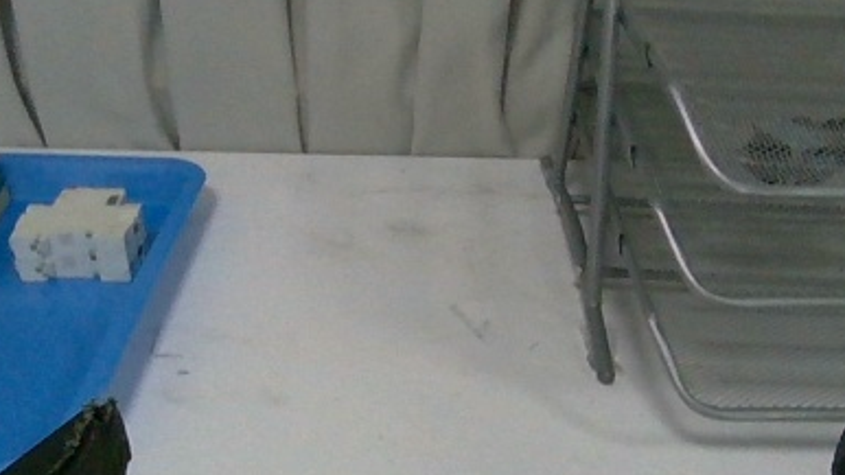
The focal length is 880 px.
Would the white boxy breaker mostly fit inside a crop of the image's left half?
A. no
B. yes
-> B.
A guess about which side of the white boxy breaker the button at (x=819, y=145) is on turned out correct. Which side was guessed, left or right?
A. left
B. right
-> B.
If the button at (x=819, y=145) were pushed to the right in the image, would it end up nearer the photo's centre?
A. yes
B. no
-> B.
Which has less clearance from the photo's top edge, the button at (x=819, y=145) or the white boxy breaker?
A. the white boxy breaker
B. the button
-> B.
